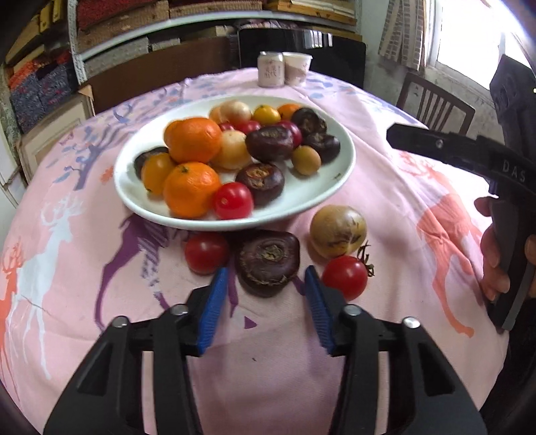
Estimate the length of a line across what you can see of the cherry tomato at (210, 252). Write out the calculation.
True size ≈ 3.1 cm
Endpoints: (184, 256), (230, 250)
Size in pixels = √((230 − 184)² + (256 − 250)²) = 46 px
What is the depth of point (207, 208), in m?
0.143
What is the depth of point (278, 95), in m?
0.377
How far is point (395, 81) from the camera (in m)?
1.029
